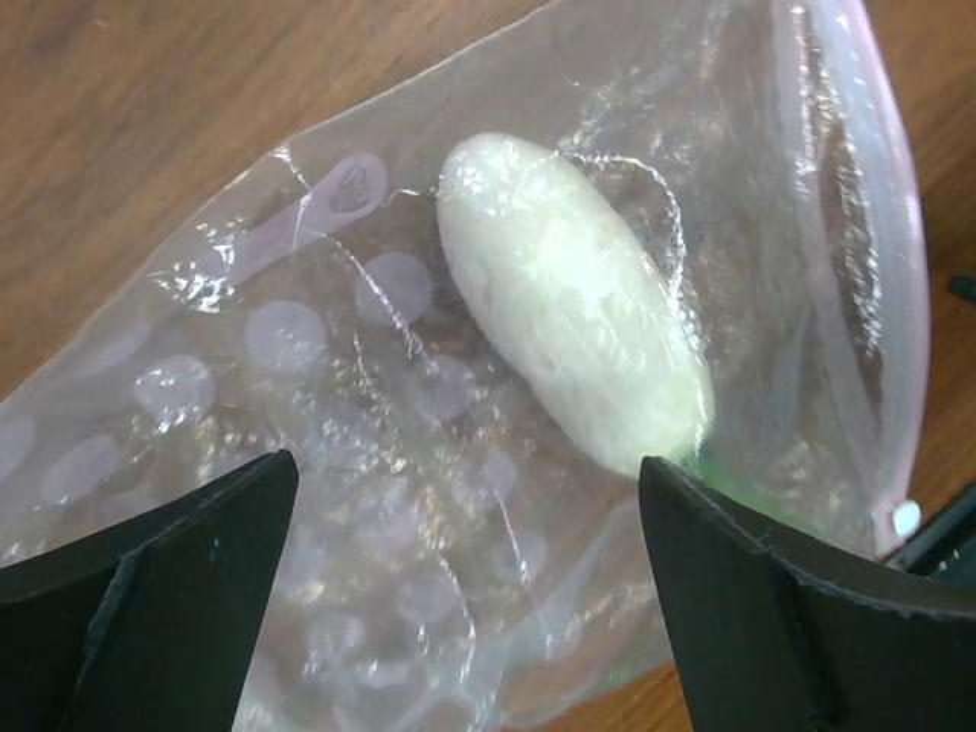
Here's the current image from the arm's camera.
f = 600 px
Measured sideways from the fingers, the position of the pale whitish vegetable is 1.2 in to the right.
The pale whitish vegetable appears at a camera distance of 6.9 in.
